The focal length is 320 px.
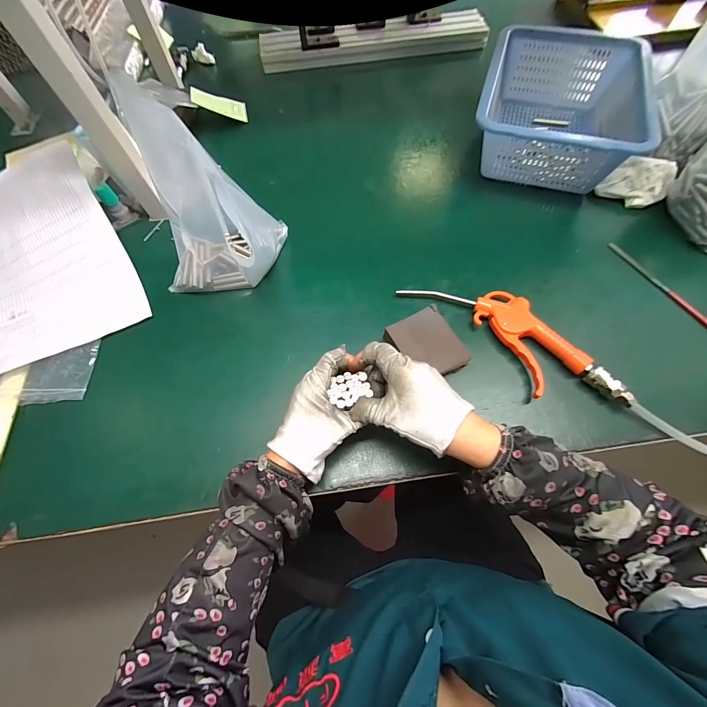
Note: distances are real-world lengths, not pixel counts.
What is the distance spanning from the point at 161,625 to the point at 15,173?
615mm

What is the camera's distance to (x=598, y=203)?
1.639ft

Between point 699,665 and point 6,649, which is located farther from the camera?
point 6,649

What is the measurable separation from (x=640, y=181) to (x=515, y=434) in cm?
49.4

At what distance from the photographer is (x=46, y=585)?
1.444m

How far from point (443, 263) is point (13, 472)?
1.888 ft

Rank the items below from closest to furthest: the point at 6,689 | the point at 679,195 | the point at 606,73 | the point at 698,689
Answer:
the point at 698,689, the point at 679,195, the point at 606,73, the point at 6,689

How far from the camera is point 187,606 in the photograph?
9.00 inches

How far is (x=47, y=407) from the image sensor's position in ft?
1.222

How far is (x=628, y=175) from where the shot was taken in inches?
19.17

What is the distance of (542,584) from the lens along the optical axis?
15.62 inches

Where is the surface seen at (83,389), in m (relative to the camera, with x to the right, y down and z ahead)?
(-0.324, 0.043, 0.383)

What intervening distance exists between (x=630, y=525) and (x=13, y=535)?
559mm

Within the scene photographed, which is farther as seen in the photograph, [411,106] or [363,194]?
[411,106]

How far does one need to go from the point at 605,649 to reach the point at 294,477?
0.233 meters

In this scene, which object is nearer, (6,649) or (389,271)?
(389,271)

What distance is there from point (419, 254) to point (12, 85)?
0.851 metres

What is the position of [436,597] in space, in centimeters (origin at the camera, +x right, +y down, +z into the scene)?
(6.7, 19.6, 25.6)

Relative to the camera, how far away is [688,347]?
461mm

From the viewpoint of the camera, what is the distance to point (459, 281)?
0.434m

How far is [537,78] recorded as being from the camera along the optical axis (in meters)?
0.581

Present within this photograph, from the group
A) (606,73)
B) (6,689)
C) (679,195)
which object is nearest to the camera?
(679,195)

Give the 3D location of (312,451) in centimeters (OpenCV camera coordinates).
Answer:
(-3.8, 9.0, 29.3)
